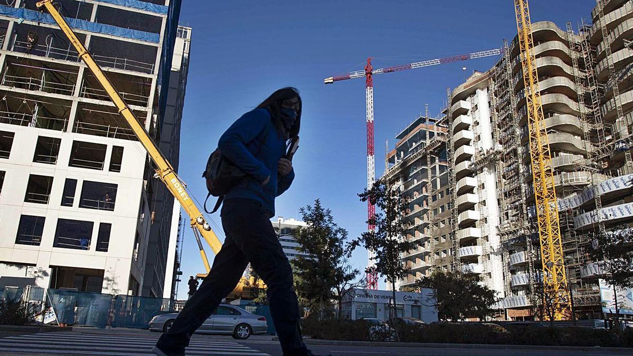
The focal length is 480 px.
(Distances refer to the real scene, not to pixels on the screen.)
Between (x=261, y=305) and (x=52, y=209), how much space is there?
17.8 meters

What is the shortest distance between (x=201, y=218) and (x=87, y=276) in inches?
603

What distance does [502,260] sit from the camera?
196 ft

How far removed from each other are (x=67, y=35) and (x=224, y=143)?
37.3 metres

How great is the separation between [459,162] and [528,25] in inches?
833

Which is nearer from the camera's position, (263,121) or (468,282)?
(263,121)

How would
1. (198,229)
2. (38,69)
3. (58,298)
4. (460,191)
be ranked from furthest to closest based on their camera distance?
(460,191), (38,69), (198,229), (58,298)

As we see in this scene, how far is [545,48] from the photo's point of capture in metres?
57.6

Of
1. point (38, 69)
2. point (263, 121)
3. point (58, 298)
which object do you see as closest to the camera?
point (263, 121)

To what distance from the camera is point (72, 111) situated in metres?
36.1

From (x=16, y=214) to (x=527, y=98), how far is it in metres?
51.1

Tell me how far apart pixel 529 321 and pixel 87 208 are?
2976 cm

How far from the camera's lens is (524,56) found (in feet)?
192

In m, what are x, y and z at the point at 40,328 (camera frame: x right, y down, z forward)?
(-5.49, 2.99, 9.47)

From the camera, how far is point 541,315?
44688 mm

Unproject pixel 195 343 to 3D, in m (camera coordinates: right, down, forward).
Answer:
(-1.97, 2.70, 7.80)

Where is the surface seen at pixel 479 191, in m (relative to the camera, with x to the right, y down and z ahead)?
(22.77, 1.92, 66.69)

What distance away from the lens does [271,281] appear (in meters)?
2.82

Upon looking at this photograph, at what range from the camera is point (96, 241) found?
3250cm

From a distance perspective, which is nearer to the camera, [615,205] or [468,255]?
[615,205]

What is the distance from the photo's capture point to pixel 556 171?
54.0m

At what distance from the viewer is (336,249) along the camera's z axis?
2798 centimetres

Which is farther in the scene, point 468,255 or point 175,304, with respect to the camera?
point 468,255
